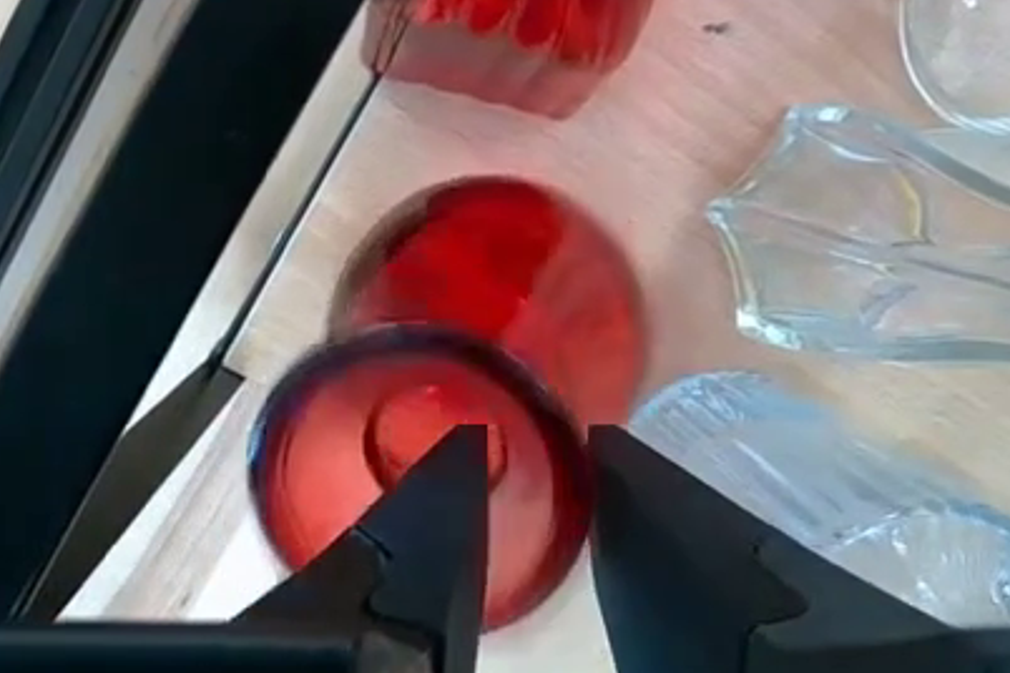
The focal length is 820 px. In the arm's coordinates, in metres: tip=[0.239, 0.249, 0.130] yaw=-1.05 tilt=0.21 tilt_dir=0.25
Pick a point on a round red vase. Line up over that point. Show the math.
Round red vase: pixel (443, 413)
Going straight down, the gripper lands at: (492, 340)
Offset right in the image ≈ -0.014 m
Offset up in the image ≈ 0.008 m, ignoring height (the point only appears below the landing spot because of the viewpoint)
Image right, in the arm's axes = (cos(yaw), sin(yaw)) = (cos(-1.05), sin(-1.05)) = (0.498, -0.867)
Image up, in the arm's axes = (-sin(yaw), cos(yaw)) = (0.867, 0.498)
Move = offset right × image right + offset up × image up = -0.014 × (0.498, -0.867) + 0.008 × (0.867, 0.498) = (0.000, 0.016) m
Target = tip + move = (0.239, 0.249) + (0.000, 0.016) = (0.239, 0.265) m
Length of the move = √(0.000² + 0.016²) = 0.016 m
Lined up to begin with (within 0.02 m)? 0.016 < 0.02, so yes
